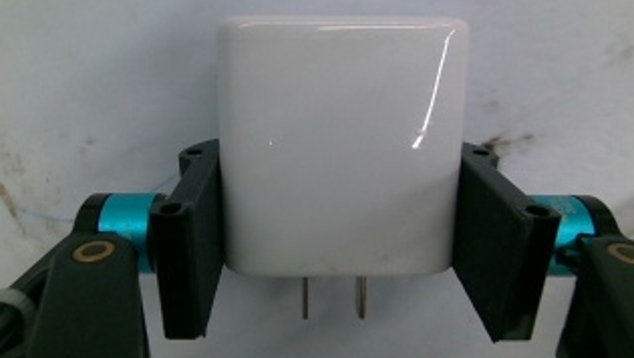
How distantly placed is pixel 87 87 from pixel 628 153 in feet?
0.43

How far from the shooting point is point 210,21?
98mm

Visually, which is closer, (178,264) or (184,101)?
(178,264)

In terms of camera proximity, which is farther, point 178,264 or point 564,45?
point 564,45

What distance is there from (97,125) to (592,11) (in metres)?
0.12

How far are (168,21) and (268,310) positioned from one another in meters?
0.07

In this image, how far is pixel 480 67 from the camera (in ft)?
0.34

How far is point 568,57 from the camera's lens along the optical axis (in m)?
0.10

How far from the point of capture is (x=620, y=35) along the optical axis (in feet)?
0.34

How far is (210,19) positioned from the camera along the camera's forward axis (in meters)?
0.10

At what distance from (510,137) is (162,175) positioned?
8.5 centimetres

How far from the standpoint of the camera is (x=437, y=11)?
0.10 m

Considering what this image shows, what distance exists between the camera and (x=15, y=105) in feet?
0.33

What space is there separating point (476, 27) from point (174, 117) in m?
0.07

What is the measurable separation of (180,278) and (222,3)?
63 mm

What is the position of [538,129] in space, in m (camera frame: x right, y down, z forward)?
(0.053, -0.012, 0.108)

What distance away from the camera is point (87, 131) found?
0.10 metres

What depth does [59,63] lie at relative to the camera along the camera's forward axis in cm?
9.8

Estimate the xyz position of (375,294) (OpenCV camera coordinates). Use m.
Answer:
(0.015, 0.030, 0.113)

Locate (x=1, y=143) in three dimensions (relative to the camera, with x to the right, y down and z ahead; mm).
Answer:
(-76, -9, 101)
